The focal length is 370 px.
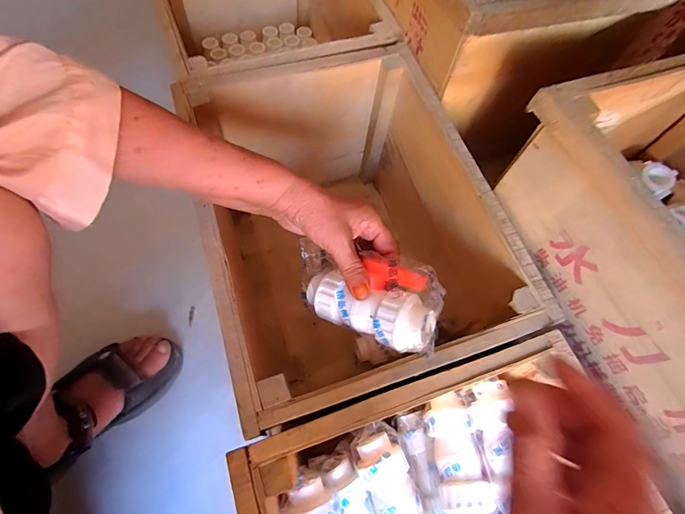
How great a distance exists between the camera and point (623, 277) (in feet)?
1.055

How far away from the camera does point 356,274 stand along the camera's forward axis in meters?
0.325

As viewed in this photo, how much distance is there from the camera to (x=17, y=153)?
213mm

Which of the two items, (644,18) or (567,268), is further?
(644,18)

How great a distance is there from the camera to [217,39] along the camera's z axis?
81.7 centimetres

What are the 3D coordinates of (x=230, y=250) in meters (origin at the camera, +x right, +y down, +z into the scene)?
(-0.193, -0.011, 0.642)

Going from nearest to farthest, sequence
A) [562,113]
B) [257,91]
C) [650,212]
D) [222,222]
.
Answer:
[650,212] < [562,113] < [257,91] < [222,222]

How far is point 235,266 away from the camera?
0.635 metres

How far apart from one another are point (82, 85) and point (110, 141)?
3.7cm

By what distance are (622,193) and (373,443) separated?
12.48 inches

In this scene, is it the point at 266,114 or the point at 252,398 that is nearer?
the point at 252,398

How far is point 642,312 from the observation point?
1.040ft

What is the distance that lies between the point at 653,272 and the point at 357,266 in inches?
9.16

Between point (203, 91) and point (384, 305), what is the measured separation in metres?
0.336

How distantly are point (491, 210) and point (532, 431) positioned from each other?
28.1cm

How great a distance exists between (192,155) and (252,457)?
23.9 cm

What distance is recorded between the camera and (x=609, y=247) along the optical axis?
1.075 ft

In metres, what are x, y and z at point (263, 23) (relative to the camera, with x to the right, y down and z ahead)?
(-0.178, -0.530, 0.843)

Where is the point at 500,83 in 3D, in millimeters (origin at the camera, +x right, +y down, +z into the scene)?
(213, -235, 503)

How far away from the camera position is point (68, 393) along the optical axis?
487mm

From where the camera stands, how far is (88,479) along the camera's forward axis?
0.481 meters

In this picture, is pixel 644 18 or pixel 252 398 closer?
pixel 252 398

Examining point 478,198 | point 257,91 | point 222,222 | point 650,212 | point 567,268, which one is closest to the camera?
point 650,212
